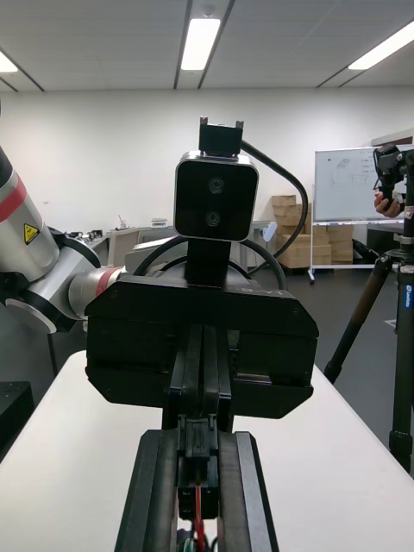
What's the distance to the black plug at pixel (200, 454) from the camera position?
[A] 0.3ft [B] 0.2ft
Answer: A
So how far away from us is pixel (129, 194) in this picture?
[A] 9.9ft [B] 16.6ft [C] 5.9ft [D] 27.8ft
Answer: B
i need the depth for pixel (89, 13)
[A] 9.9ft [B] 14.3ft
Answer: A
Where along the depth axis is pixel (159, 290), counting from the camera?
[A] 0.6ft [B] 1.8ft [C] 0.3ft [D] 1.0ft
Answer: A
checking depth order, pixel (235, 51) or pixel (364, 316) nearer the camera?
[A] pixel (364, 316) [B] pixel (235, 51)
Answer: A
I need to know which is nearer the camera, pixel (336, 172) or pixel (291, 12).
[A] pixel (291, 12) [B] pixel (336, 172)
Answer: A
